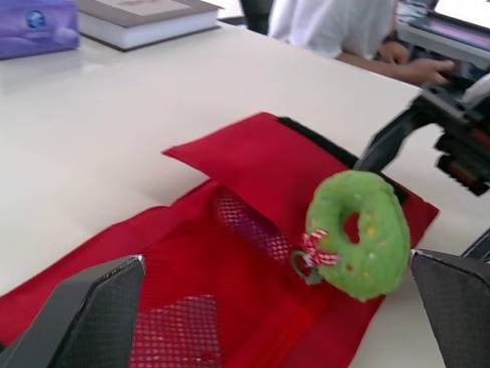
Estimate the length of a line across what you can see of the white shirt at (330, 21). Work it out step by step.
Physical span ≈ 29.0 cm
Edges: (270, 21), (392, 21)
Span in the image = 392 − 270 = 122 px
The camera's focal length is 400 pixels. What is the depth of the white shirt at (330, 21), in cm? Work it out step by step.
Depth = focal length × physical span / span in the image = 400 × 29.0 / 122 = 95.1 cm
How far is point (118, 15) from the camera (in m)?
0.579
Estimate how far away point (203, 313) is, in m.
0.232
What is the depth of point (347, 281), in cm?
20.6
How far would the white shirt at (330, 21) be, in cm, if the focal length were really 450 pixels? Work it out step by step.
Depth = focal length × physical span / span in the image = 450 × 29.0 / 122 = 107.0 cm
